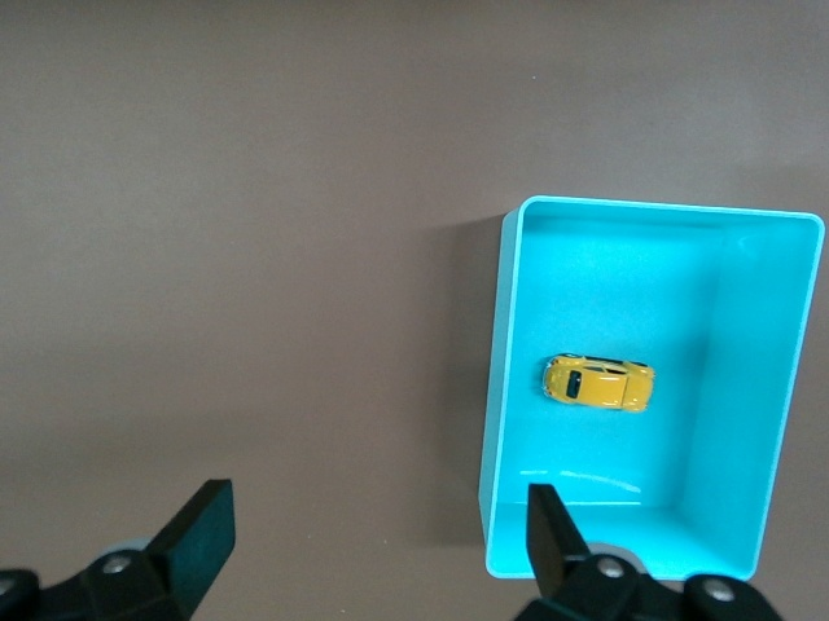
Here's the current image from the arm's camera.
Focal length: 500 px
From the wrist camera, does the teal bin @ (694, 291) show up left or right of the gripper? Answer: right
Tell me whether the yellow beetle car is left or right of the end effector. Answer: right
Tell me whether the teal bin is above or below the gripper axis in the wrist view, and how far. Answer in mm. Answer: 42 millimeters up
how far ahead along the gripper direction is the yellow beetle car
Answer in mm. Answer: approximately 296 millimeters
